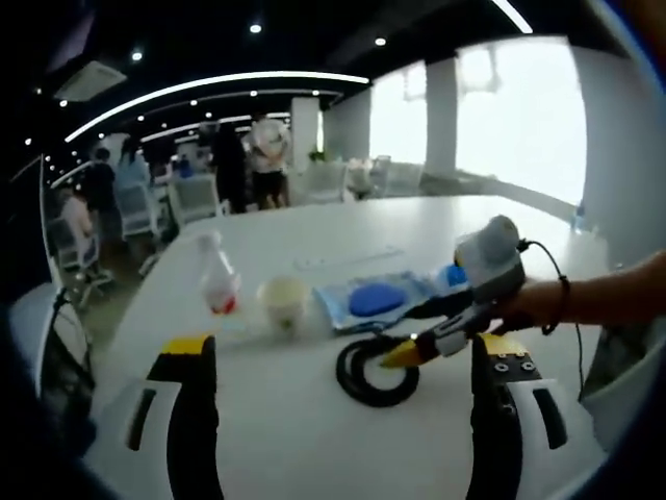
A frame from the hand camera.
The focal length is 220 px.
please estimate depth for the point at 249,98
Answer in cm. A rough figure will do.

423

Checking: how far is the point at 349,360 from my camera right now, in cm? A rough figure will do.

27

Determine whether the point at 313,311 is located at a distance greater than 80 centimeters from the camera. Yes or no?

No.

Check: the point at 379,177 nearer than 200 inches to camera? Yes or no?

Yes.

